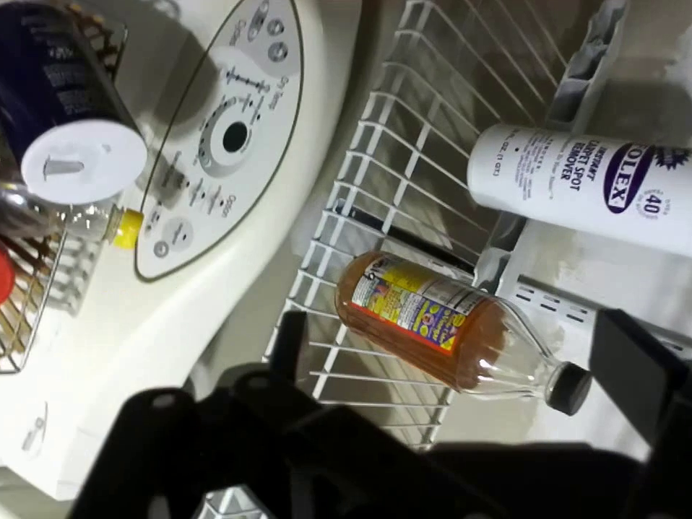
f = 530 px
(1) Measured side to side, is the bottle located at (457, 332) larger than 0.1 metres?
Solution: No
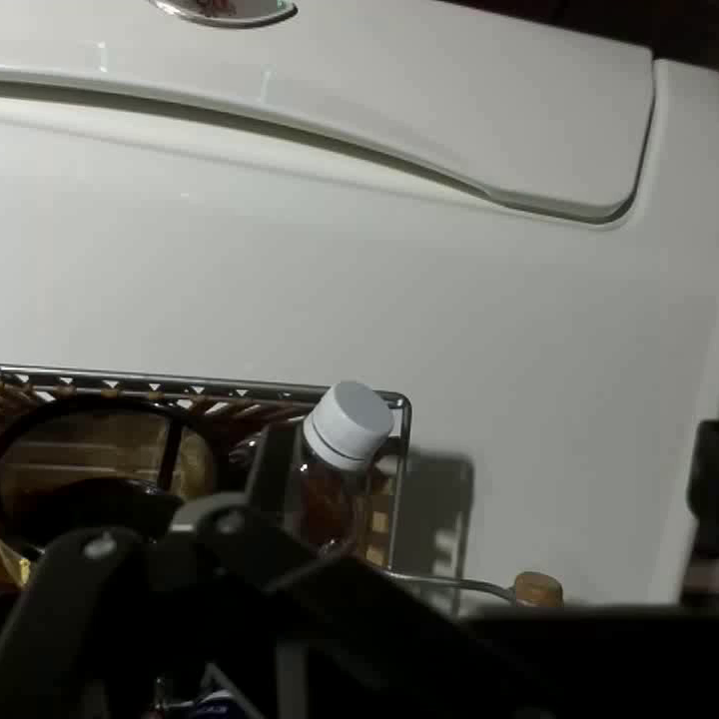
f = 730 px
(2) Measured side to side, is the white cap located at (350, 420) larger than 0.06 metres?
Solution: No
